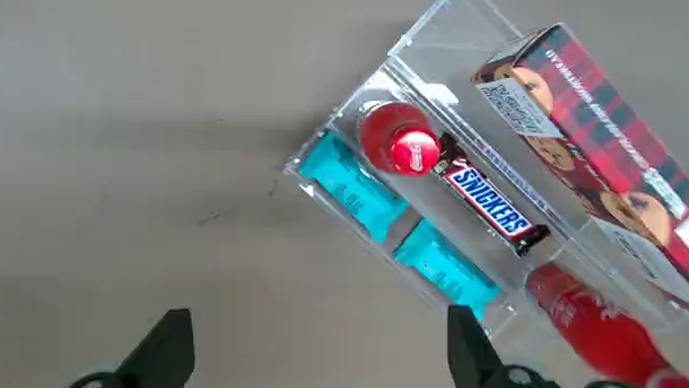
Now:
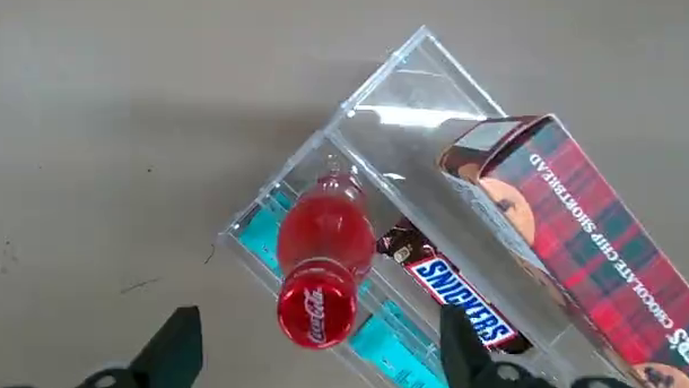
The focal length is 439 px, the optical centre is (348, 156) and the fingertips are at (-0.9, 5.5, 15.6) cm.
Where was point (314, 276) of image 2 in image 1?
[411, 129]
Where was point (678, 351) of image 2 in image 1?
[650, 182]
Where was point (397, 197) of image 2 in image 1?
[441, 112]
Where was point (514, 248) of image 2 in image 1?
[534, 129]
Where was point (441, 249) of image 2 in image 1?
[472, 159]
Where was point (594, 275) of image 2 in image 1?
[592, 132]
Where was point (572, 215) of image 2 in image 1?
[576, 91]
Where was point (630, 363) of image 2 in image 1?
[619, 193]
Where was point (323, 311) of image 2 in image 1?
[420, 148]
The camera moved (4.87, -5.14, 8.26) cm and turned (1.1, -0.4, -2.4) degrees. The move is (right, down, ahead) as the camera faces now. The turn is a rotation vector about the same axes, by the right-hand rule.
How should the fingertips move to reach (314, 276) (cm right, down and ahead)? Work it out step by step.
Same point in image 1: (411, 129)
Lens distortion: small
Corrected for the turn = (411, 129) rotated by (-1.1, 0.4, 2.4) degrees = (415, 140)
Parallax in y = 140 - 276 = -136 px
Pixels from centre = 140 - 156 = -16 px
Depth = (focal length · move down - pixels from centre · move ahead) / parallax = (439 · (-5.14) - (-16) · 8.26) / (-136) = (-2256.46 - (-132.16)) / (-136) = -2124.3 / (-136) = 15.6 cm
Right of the camera = (x - centre x) · depth / focal length = (314 - 348) · 15.6 / 439 = -1.2 cm
Down from the camera = (y - centre y) · depth / focal length = (276 - 156) · 15.6 / 439 = 4.3 cm
From the fingertips = (right, down, depth) - fingertips = (-1.2, 4.3, 15.6) - (-0.9, 5.5, 15.6) = (-0.3, -1.2, 0.0) cm
Is that point where the fingertips would close? maybe
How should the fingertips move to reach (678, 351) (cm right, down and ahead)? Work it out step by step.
Same point in image 1: (650, 182)
Lens distortion: small
Corrected for the turn = (650, 182) rotated by (-1.1, 0.4, 2.4) degrees = (653, 203)
Parallax in y = 203 - 351 = -148 px
Pixels from centre = 203 - 156 = 47 px
Depth = (focal length · move down - pixels from centre · move ahead) / parallax = (439 · (-5.14) - 47 · 8.26) / (-148) = (-2256.46 - 388.22) / (-148) = -2644.68 / (-148) = 17.9 cm
Right of the camera ≈ 13.6 cm
Down from the camera ≈ 8.0 cm
From the fingertips = (right, down, depth) - fingertips = (13.6, 8.0, 17.9) - (-0.9, 5.5, 15.6) = (14.5, 2.5, 2.3) cm
Is that point where the fingertips would close? no
